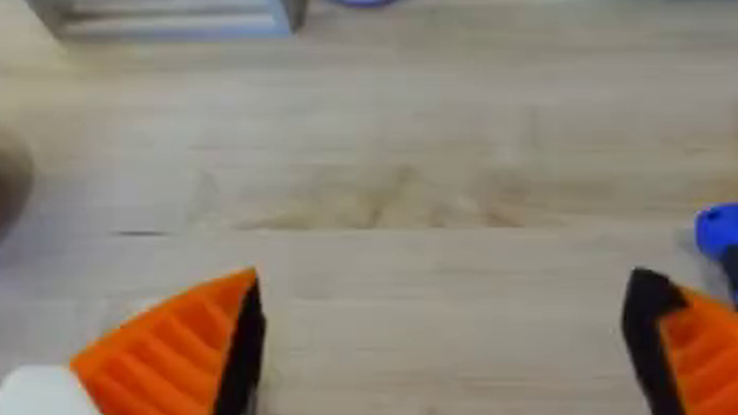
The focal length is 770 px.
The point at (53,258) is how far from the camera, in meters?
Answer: It's roughly 0.497 meters from the lens.
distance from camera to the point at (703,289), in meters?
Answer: The depth is 0.405 meters.
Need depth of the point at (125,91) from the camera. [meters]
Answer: I'd say 0.562 meters.
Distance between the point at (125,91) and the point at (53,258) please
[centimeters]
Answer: My estimate is 13.3 centimeters.
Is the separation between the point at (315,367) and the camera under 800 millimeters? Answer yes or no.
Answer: yes
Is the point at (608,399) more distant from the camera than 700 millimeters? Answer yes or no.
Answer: no
